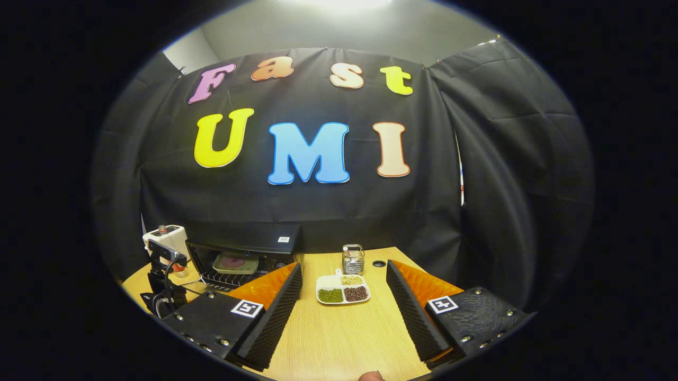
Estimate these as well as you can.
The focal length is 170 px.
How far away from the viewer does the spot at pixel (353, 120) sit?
The camera is 26.7 inches from the spot at pixel (353, 120).

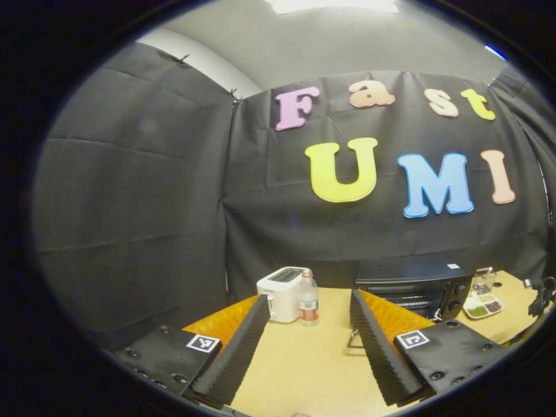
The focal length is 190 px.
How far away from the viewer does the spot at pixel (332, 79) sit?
The camera is 37.0 inches from the spot at pixel (332, 79).

